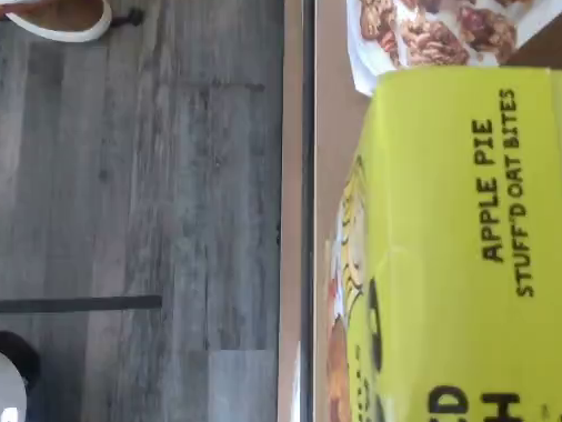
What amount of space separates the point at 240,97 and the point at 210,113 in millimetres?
57

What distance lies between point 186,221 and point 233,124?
177mm

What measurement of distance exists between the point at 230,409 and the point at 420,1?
0.820 m

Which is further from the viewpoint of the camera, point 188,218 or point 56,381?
point 188,218

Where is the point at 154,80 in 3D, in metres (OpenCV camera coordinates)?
(-0.203, -0.210, 1.103)

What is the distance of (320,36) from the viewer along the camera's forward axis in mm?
310

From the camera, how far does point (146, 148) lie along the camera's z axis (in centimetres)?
107.0

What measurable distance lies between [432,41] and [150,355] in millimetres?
821

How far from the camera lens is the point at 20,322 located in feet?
3.241

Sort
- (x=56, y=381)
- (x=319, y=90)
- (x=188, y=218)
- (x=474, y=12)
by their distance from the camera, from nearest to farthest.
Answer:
(x=474, y=12), (x=319, y=90), (x=56, y=381), (x=188, y=218)

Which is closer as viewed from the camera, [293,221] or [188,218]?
[293,221]

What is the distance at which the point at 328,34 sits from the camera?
30.9 cm

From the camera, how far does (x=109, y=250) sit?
1022 millimetres

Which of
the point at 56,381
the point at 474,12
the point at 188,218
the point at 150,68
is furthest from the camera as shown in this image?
the point at 150,68

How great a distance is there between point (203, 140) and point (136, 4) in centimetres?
26.5

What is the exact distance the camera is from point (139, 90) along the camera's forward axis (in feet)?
3.599

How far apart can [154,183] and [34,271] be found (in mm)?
216

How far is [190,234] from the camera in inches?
40.63

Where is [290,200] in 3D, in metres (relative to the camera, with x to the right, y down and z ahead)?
(0.014, -0.015, 0.976)

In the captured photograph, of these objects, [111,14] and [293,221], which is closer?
[293,221]

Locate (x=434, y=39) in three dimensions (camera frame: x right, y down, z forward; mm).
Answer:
(55, -62, 240)

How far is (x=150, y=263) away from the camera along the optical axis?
3.337ft

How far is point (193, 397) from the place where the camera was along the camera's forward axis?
964mm
